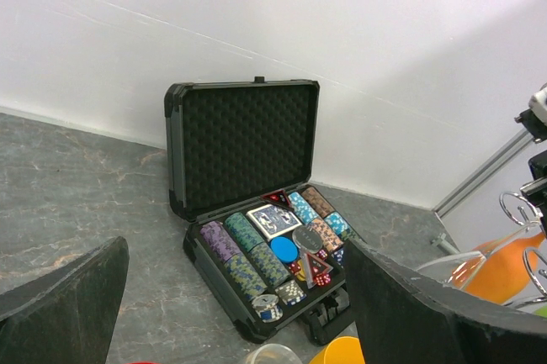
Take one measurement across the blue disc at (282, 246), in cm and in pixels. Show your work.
Actual span ≈ 4.7 cm
Opposite edges: (277, 237), (292, 260)
Apparent span = sqrt((292 - 277)^2 + (260 - 237)^2) = 27 px
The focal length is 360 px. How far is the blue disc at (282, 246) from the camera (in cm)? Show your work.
Depth = focal length * actual span / apparent span = 360 * 4.7 / 27 = 62.7 cm
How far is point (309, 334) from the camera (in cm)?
59.0
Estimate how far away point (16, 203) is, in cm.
54.6
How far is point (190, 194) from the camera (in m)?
0.580
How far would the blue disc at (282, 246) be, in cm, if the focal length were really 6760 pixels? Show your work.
Depth = focal length * actual span / apparent span = 6760 * 4.7 / 27 = 1176.7 cm
